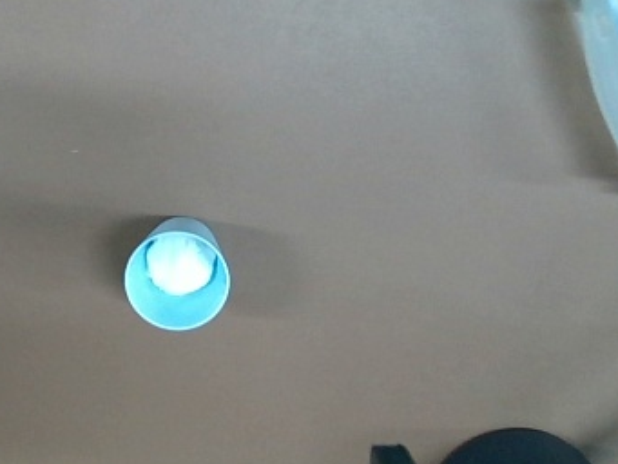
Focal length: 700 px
1. Could you work out the distance between the spot at pixel (432,46) and the spot at pixel (285,231)? Report lengths in mm.
It comes to 189 millimetres.
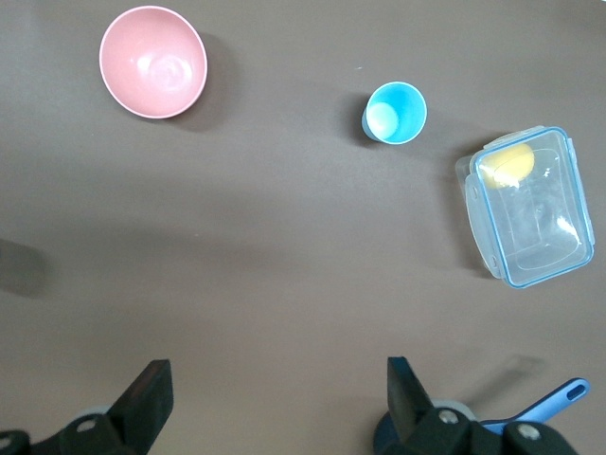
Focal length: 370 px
2. Could you work out the distance between the spot at pixel (374,41) and the spot at pixel (383,402)? Report lengths in mm.
It comes to 566 millimetres.
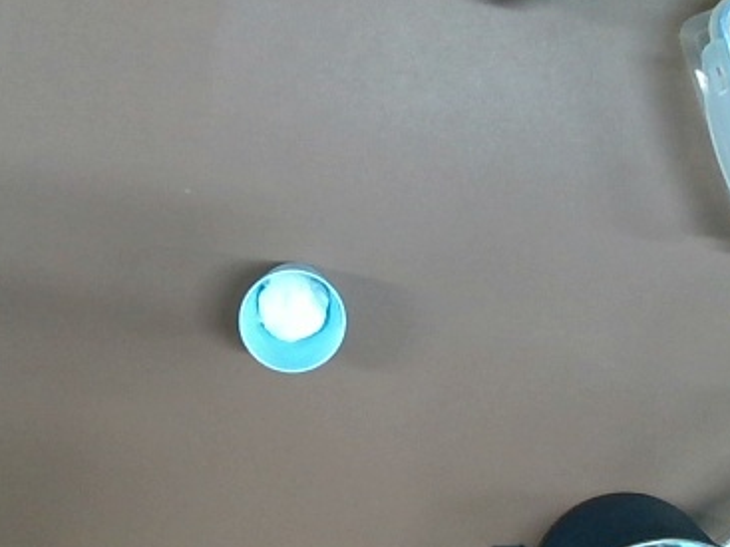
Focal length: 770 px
3. Could you work out the distance between the spot at pixel (277,191) and the spot at pixel (297,223)? Report lengths in mm.
It comes to 30 millimetres.
